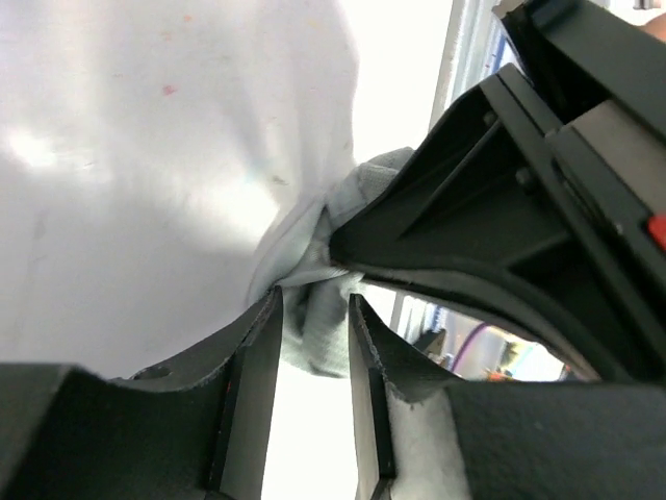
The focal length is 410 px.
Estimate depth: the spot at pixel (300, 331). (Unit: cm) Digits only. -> 16.0
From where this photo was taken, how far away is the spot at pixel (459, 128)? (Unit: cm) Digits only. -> 12.8
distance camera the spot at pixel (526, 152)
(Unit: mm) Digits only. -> 91
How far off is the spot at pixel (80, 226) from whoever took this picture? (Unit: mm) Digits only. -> 92
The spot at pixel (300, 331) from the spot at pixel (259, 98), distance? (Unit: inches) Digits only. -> 3.4
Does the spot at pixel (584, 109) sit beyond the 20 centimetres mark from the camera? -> no
